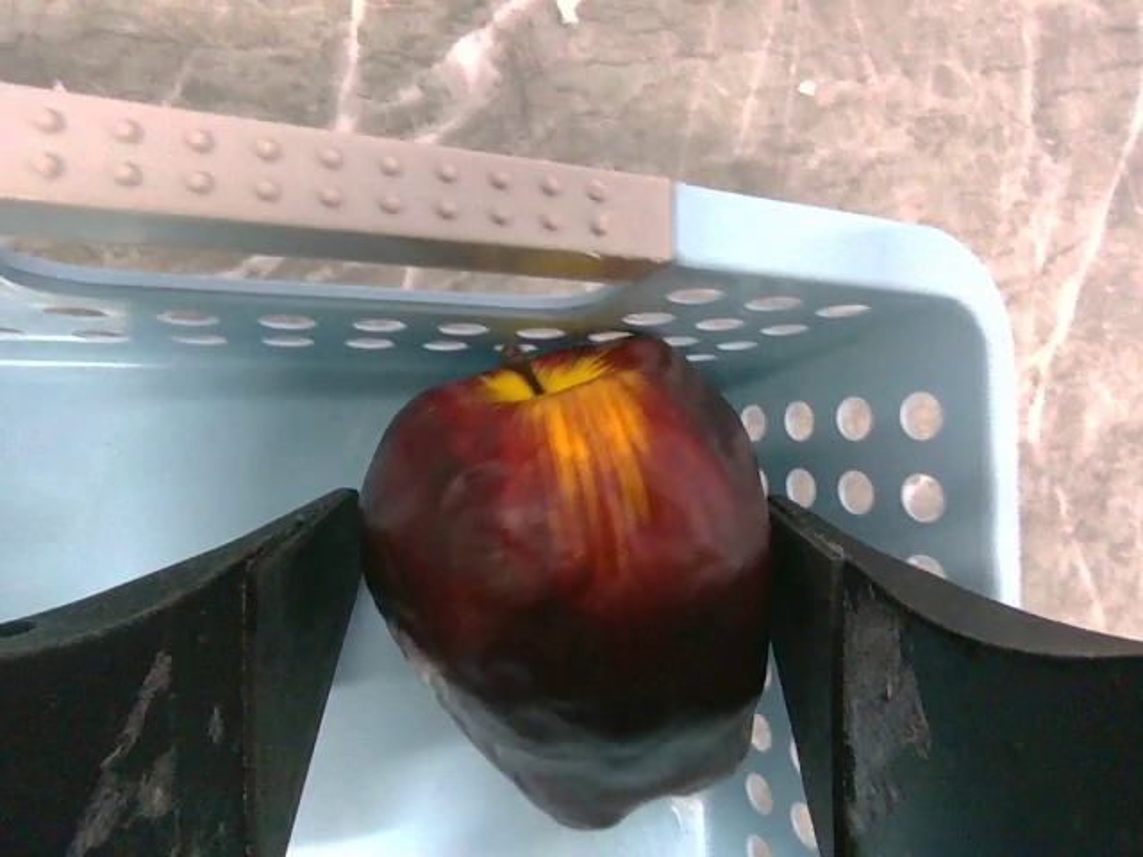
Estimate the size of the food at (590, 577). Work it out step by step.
Actual span: about 8.2 cm
Opposite edges: (488, 372), (697, 790)
Span in the image = sqrt((697 - 488)^2 + (790 - 372)^2) = 467 px
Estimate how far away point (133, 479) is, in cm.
13.5
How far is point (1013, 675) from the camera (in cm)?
6.2
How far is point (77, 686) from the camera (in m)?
0.064
